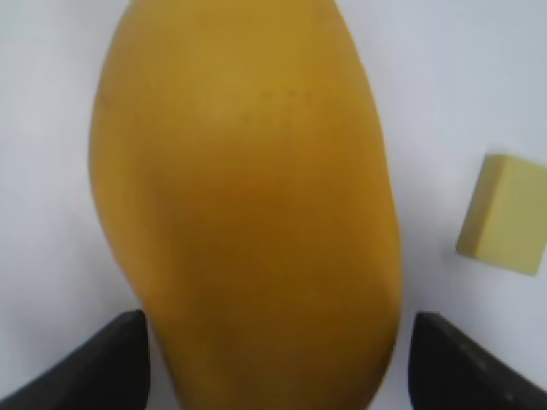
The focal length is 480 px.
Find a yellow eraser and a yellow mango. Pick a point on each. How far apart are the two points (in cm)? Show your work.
Yellow eraser: pixel (517, 196), depth ≈ 14.0 cm
Yellow mango: pixel (240, 180), depth ≈ 7.9 cm
Offset across the image ≈ 7.6 cm
Depth offset = 14.0 - 7.9 = 6.1 cm
Straight-line distance = √(offset across the image² + depth offset²) = √(7.6² + 6.1²) = 9.7 cm
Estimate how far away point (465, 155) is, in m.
0.148
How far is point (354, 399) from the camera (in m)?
0.100
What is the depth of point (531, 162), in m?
0.139
